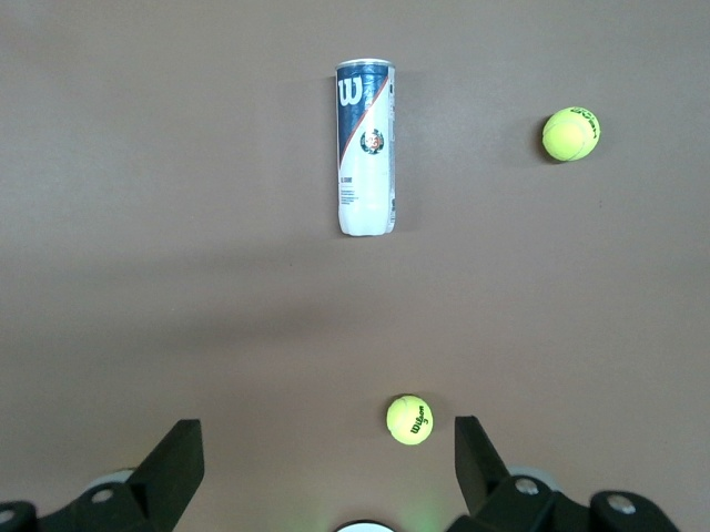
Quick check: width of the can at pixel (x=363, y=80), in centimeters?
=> 7.0cm.
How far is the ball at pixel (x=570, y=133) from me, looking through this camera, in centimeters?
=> 52.9cm.
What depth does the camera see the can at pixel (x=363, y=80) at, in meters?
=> 0.504m.
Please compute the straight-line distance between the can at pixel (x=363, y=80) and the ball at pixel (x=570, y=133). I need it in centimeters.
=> 26.5cm.
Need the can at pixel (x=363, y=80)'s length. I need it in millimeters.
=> 208mm.
